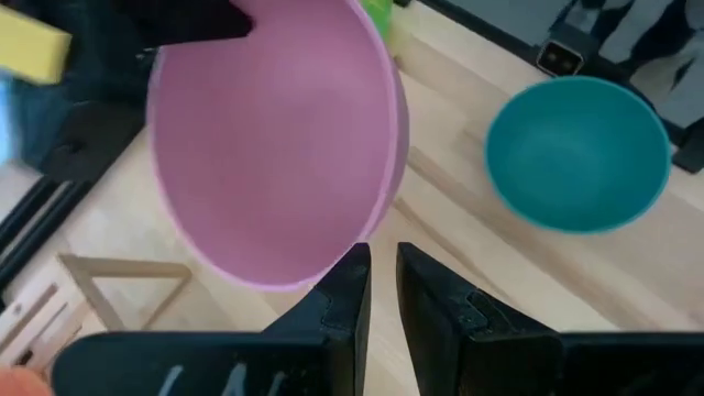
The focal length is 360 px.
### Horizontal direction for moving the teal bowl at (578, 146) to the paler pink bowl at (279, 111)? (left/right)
left

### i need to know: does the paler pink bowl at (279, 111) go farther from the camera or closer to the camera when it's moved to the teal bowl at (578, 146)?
farther

